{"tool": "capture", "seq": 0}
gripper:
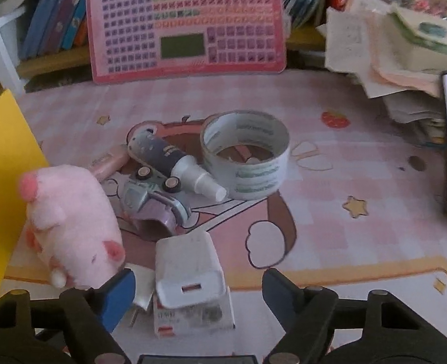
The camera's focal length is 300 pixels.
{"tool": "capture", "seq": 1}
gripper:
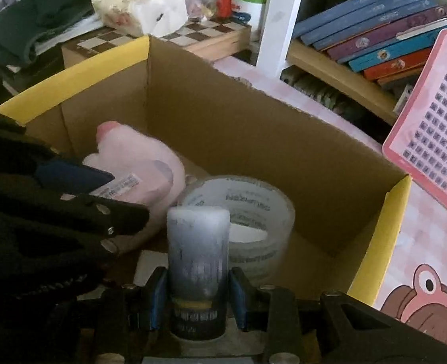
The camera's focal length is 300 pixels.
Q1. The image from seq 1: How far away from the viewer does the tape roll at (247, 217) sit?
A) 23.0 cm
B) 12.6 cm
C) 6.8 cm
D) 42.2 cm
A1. A) 23.0 cm

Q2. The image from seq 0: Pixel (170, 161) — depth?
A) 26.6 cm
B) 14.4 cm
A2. A) 26.6 cm

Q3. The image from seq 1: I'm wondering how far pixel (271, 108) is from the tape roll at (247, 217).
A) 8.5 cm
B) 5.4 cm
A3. A) 8.5 cm

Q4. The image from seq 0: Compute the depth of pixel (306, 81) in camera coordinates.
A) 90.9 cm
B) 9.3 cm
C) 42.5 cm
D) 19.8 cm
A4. C) 42.5 cm

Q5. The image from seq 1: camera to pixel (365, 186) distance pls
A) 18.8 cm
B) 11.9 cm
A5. A) 18.8 cm

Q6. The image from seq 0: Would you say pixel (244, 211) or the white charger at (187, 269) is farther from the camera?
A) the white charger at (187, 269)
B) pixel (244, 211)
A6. B) pixel (244, 211)

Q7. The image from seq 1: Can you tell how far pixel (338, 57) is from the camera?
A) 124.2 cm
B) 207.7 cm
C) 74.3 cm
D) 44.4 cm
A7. D) 44.4 cm

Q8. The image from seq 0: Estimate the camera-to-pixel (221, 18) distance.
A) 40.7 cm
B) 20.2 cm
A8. A) 40.7 cm

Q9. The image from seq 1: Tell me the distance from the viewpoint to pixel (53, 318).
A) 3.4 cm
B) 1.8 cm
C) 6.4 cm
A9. C) 6.4 cm

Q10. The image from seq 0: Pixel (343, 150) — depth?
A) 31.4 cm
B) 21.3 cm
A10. A) 31.4 cm

